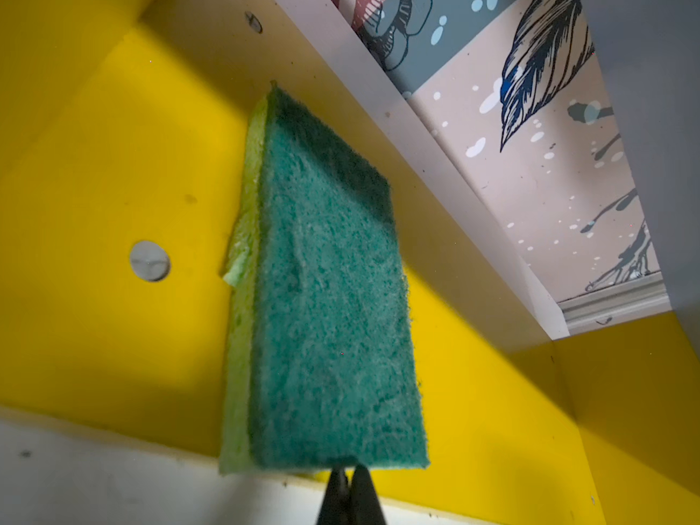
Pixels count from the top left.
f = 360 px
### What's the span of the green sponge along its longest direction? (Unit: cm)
11.6 cm

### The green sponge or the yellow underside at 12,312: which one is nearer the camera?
the yellow underside

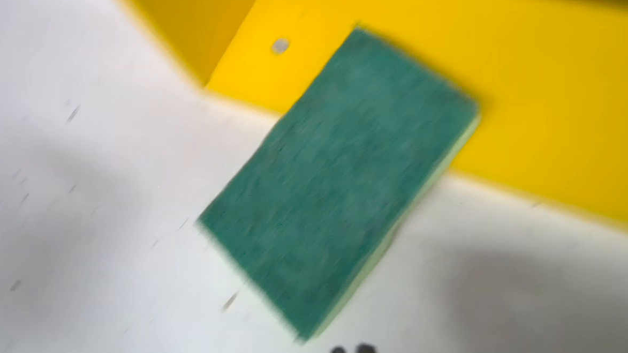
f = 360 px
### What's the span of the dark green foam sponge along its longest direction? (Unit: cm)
11.3 cm

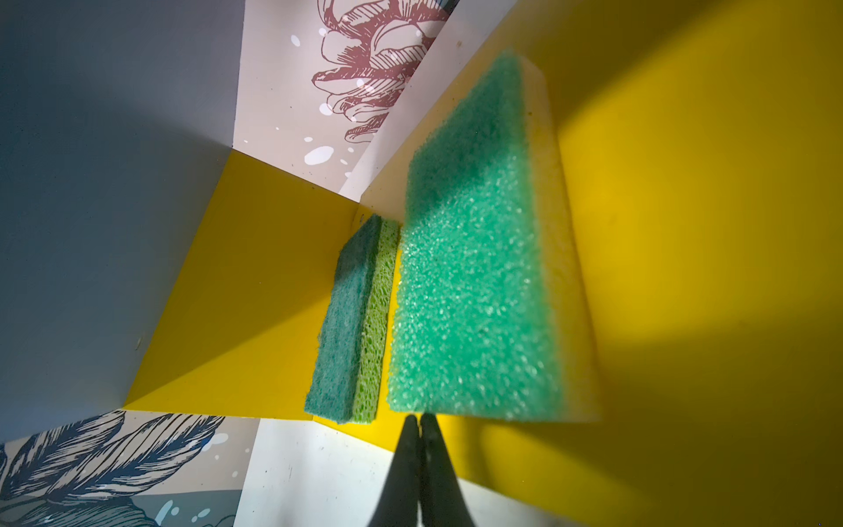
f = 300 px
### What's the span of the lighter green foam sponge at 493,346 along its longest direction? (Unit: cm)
10.8 cm

